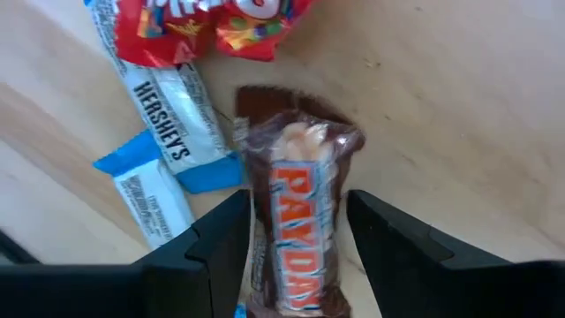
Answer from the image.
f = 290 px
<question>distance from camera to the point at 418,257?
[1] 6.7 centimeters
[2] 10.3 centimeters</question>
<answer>1</answer>
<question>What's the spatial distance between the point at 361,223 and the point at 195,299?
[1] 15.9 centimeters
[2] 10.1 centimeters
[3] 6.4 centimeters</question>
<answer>3</answer>
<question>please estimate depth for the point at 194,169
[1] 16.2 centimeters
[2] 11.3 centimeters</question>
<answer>2</answer>
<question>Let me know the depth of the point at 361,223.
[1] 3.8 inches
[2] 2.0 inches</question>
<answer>1</answer>
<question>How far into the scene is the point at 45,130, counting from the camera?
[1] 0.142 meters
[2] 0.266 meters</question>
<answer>1</answer>
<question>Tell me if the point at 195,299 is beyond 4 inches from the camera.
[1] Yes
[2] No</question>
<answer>2</answer>
